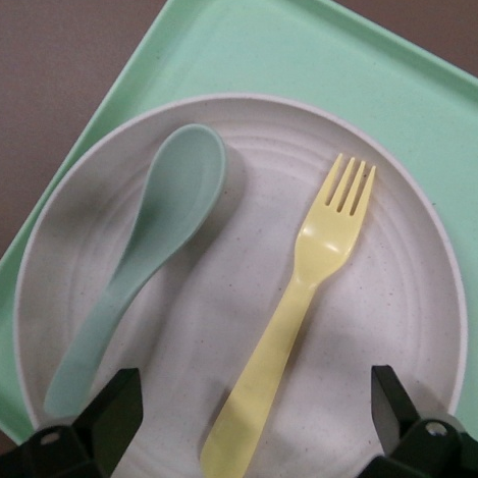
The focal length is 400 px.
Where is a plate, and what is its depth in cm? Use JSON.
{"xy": [390, 309], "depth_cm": 17.8}
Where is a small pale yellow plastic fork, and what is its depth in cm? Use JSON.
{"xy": [327, 235], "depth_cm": 17.6}
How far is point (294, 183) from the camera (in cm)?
18.5
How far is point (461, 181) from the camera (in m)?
0.18
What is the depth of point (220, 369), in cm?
18.5
